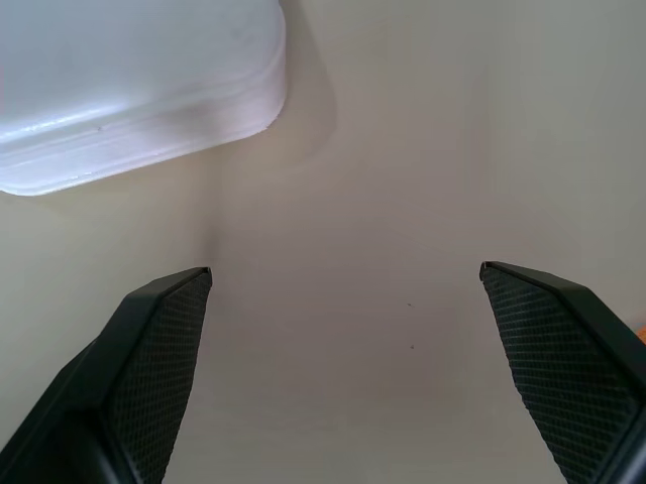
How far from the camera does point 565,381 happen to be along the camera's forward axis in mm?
69

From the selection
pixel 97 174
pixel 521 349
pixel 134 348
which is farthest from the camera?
pixel 97 174

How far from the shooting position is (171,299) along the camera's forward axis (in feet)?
0.247

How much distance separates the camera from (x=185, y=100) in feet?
0.339

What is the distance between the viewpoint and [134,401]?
0.060 meters

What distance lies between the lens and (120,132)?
108 mm

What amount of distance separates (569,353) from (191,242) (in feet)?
0.333

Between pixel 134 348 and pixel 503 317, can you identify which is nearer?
pixel 134 348

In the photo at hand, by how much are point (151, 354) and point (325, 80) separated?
4.19 inches

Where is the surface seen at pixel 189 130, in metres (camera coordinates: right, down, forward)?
(-0.037, -0.032, 0.114)

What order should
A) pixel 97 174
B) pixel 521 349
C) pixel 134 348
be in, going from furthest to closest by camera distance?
pixel 97 174, pixel 521 349, pixel 134 348

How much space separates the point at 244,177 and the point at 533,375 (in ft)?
0.314

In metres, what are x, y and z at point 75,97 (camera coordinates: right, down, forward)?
(-0.060, -0.036, 0.098)

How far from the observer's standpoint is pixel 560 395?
0.070m

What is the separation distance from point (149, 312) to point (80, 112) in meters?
0.062

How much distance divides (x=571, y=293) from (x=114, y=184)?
0.419ft

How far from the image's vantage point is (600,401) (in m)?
0.062

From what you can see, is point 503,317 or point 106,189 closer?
point 503,317

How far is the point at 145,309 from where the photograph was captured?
69mm

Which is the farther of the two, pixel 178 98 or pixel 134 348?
pixel 178 98

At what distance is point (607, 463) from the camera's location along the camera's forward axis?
0.062 meters

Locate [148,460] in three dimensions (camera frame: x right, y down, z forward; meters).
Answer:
(-0.028, 0.036, 0.065)

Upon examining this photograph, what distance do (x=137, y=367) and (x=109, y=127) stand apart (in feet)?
0.232
